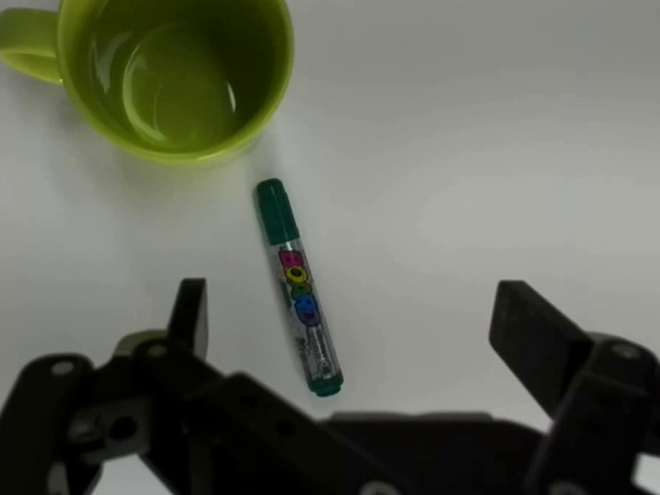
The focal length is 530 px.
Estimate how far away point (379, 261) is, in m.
0.294
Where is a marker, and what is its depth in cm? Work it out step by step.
Position in the image: (299, 288)
Opposite edges: (263, 180), (329, 396)
Apparent span = √((329 - 263)² + (396 - 180)²) = 226 px
True span ≈ 12.0 cm
Distance from the camera = focal length × true span / apparent span = 530 × 12.0 / 226 = 28.1 cm
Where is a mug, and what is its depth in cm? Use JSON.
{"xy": [177, 81], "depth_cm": 27.4}
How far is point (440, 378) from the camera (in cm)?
30.0
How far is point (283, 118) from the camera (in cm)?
28.9
